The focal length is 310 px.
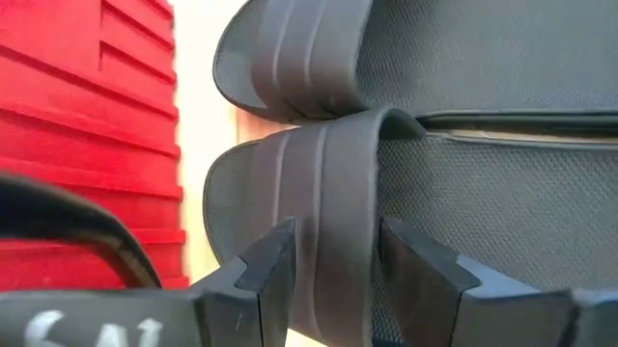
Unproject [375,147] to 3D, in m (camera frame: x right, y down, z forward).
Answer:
(0.020, -0.009, 0.100)

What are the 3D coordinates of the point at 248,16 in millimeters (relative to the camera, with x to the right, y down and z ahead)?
(-38, -97, 188)

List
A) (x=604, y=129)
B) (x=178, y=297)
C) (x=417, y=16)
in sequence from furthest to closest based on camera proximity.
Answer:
1. (x=417, y=16)
2. (x=604, y=129)
3. (x=178, y=297)

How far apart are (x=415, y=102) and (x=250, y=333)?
10.8 cm

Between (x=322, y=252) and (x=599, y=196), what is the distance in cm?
9.0

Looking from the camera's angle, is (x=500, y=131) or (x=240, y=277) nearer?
(x=240, y=277)

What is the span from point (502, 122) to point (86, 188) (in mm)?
200

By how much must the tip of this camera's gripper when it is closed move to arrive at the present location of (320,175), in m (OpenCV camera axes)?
(-0.007, -0.019, 0.003)

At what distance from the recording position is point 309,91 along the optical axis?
0.436ft

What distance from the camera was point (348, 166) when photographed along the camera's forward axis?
10.5 centimetres

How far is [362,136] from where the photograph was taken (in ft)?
0.340

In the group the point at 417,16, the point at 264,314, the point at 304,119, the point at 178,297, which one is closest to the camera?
the point at 178,297

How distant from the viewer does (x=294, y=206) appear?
0.121 meters

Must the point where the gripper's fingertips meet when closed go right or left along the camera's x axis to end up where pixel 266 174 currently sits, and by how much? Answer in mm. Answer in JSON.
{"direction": "left", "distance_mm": 29}

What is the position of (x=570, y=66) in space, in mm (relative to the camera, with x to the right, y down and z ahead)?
(89, -38, 106)

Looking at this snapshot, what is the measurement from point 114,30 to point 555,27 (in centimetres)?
24.6

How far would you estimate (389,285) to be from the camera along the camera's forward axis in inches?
3.67

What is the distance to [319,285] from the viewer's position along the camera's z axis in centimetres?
11.2

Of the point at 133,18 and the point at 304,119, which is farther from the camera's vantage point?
the point at 133,18

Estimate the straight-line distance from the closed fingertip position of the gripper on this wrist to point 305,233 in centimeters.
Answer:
1.4

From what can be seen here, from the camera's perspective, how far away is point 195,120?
239 mm

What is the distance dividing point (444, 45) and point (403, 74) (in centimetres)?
2.0

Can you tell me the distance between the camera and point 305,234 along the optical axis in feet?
0.380

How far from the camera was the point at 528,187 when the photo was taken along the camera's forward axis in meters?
0.107

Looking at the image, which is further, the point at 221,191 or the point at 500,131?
the point at 221,191

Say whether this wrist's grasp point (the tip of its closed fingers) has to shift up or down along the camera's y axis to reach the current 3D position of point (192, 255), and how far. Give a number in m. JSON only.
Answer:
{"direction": "down", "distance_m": 0.037}

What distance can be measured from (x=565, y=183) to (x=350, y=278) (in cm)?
7.8
